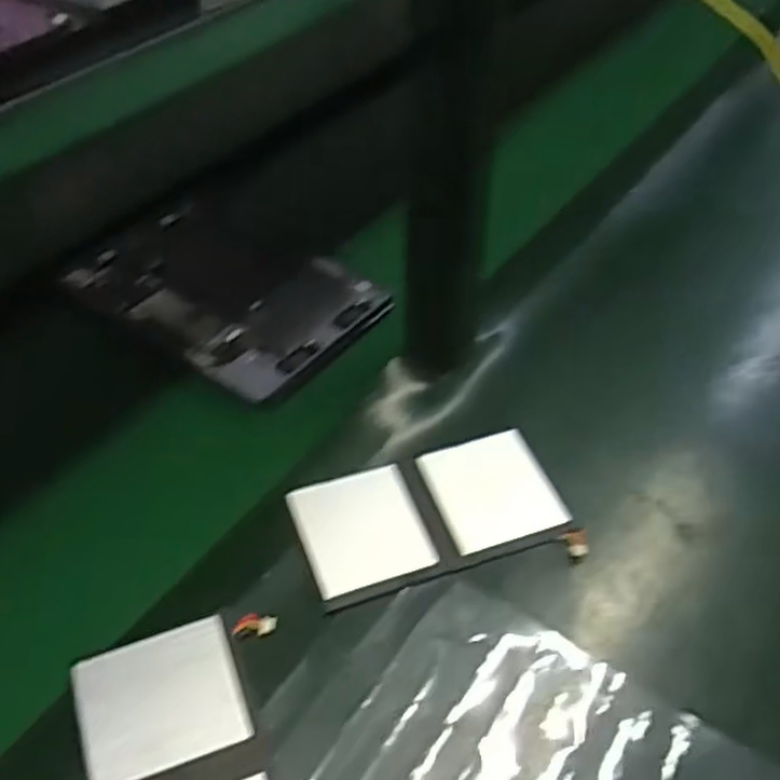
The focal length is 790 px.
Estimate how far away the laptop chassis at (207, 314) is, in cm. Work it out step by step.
Endpoints: (61, 279), (393, 306)
True size ≈ 28.8 cm
Size in the image = √((393 - 61)² + (306 - 279)²) = 333 px
Distance from the camera = focal length × true size / size in the image = 790 × 28.8 / 333 = 68.3 cm
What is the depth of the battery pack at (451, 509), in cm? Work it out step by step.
Endpoints: (304, 553), (548, 478)
True size ≈ 16.8 cm
Size in the image = √((548 - 304)² + (553 - 478)²) = 255 px
Distance from the camera = focal length × true size / size in the image = 790 × 16.8 / 255 = 52.0 cm
